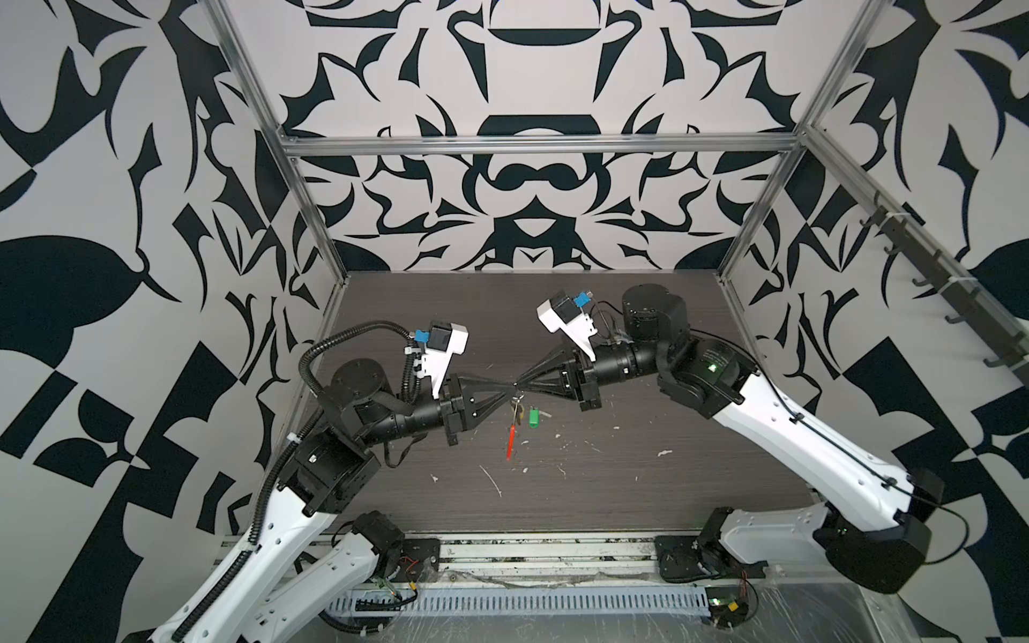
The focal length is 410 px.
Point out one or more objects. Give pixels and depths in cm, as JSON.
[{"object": "aluminium front rail", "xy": [508, 556], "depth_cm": 76.1}, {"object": "white slotted cable duct", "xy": [345, 600], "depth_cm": 71.6}]
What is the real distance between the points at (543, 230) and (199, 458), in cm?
92.1
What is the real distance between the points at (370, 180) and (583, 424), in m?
0.799
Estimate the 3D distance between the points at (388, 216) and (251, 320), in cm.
43.3
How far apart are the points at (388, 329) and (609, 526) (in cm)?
60.0
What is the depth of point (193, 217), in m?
0.719
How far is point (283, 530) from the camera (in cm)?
42.4
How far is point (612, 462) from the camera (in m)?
0.874
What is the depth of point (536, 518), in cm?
80.4
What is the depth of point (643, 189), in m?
1.068
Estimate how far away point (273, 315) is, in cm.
95.3
